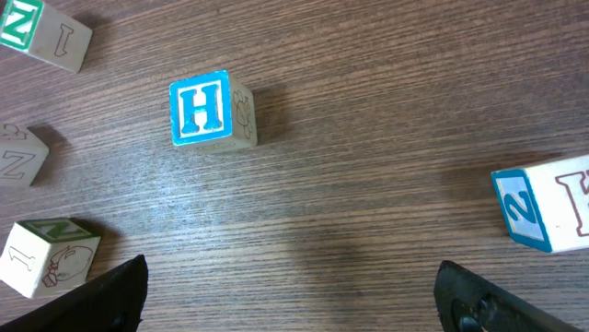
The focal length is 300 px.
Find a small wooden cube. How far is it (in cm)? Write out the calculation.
Position in the image: (50, 249)
Edge pixels: (32, 297), (60, 219)
Size in the image = sqrt((60 - 32)^2 + (297 - 219)^2) = 83 px
Real size: about 4.2 cm
Distance from the camera = focal length * real size / size in the image = 300 * 4.2 / 83 = 15.2 cm
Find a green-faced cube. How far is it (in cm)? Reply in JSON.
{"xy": [41, 32], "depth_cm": 16.7}
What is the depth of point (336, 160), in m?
0.146
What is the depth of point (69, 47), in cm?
18.2
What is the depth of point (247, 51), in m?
0.163
